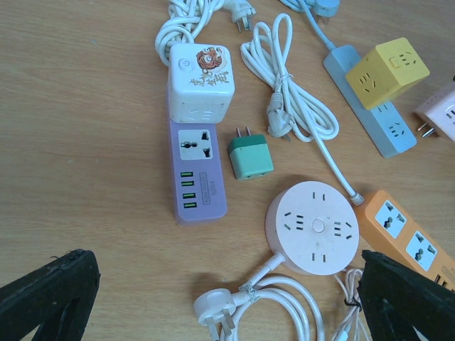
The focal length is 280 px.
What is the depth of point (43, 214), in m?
0.260
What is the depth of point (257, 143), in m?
0.314
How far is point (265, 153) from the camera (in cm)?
31.3
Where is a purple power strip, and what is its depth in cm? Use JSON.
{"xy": [200, 195], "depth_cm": 27.4}
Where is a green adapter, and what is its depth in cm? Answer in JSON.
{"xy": [249, 152], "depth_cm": 30.8}
